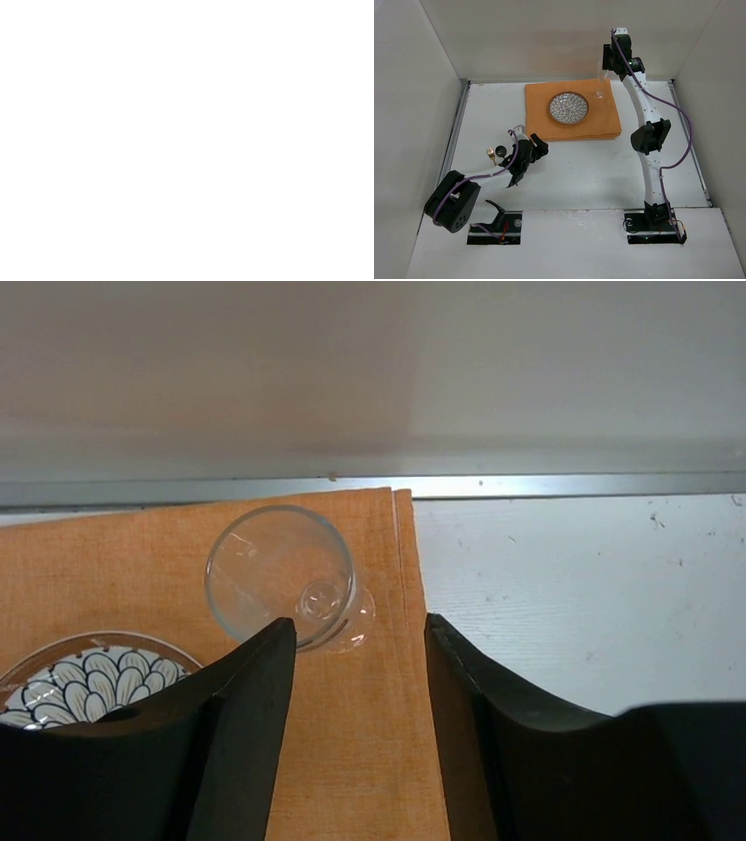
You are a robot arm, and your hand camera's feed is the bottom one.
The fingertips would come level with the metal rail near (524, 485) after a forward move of 23.7 cm.
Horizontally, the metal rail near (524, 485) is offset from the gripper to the right.
